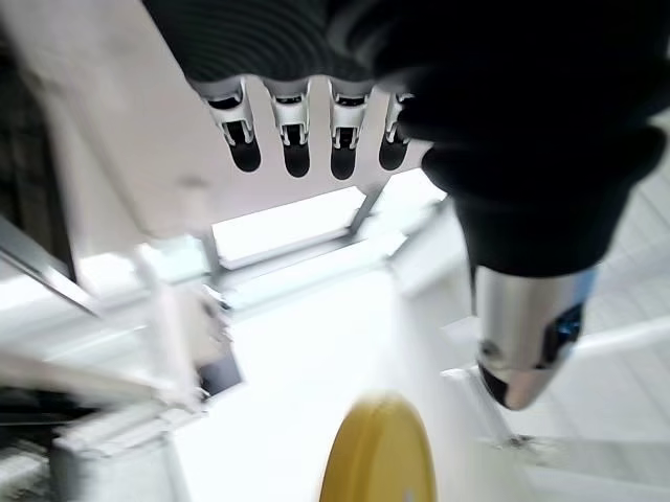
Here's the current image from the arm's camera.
Depth reading at the point at [176, 195], in cm? No need to be exact. Tell me briefly.
Answer:
Maybe 95 centimeters.
Depth comparison between the point at [336, 59] and the point at [378, 460]: which is farther? Tell me briefly.
Answer:
The point at [378, 460].
distance from camera to the point at [398, 451], in cm? No need to be exact. Tell me briefly.
Answer:
The depth is 22 centimeters.
